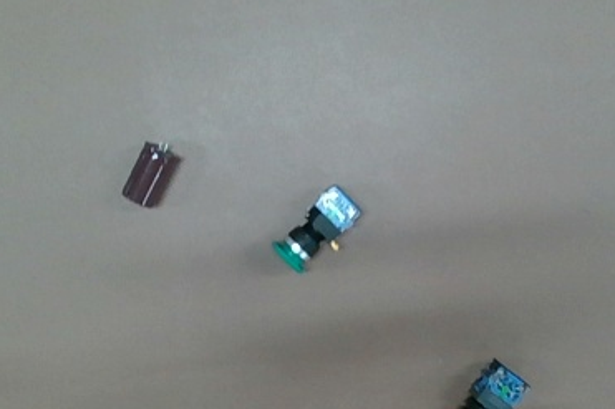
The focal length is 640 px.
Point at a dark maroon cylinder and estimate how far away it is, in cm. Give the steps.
Location: (154, 168)
Opposite edges: (136, 203), (167, 144)
Size in pixels = sqrt((167 - 136)^2 + (203 - 144)^2) = 67 px
Real size: about 5.7 cm
Depth = focal length * real size / size in pixels = 640 * 5.7 / 67 = 54.4 cm
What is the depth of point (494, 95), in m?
0.555
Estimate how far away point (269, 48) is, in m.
0.552
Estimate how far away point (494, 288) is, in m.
0.582
